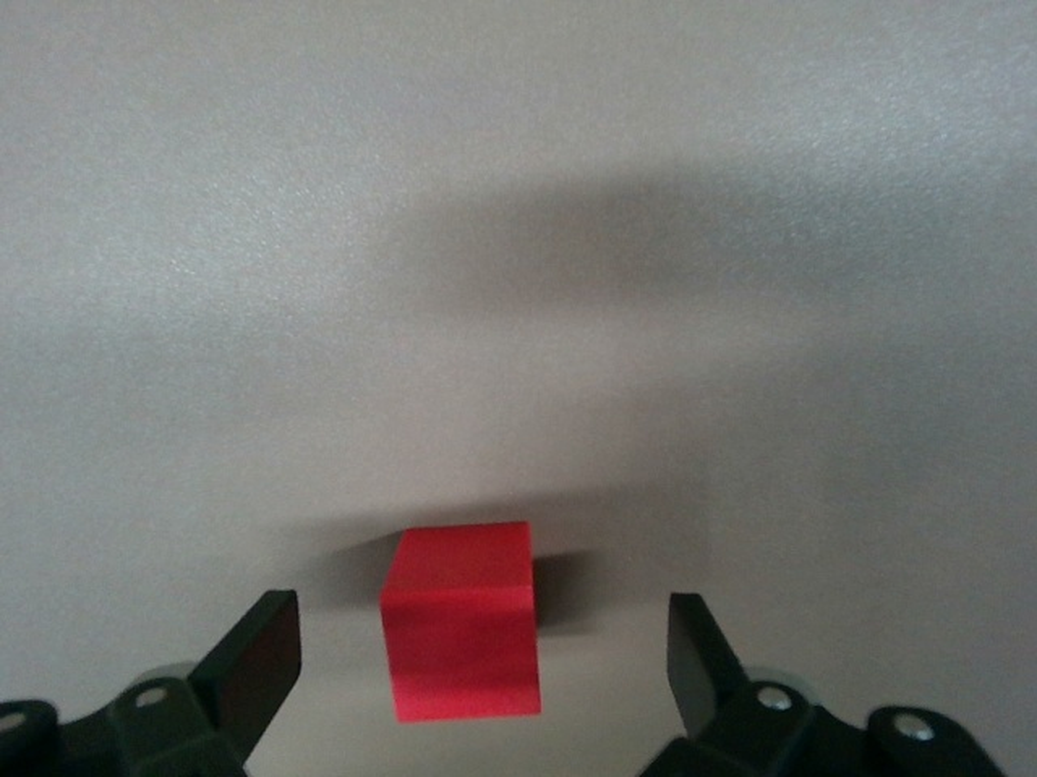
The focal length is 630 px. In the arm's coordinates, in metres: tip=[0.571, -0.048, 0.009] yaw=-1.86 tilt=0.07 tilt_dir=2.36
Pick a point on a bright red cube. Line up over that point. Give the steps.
Bright red cube: at (462, 622)
Where the gripper would land: (484, 632)
Gap right in the image ≈ -0.001 m
Gap up in the image ≈ 0.017 m
Image right, in the arm's axes = (cos(yaw), sin(yaw)) = (cos(-1.86), sin(-1.86)) = (-0.285, -0.958)
Image up, in the arm's axes = (-sin(yaw), cos(yaw)) = (0.958, -0.285)
Move = gap right · image right + gap up · image up = -0.001 · (-0.285, -0.958) + 0.017 · (0.958, -0.285) = (0.017, -0.004) m
Goal = tip + move = (0.571, -0.048) + (0.017, -0.004) = (0.588, -0.052) m
Length of the move = √(0.017² + (-0.004)²) = 0.017 m
Lined up before the move (within 0.02 m)? 0.017 < 0.02, so yes
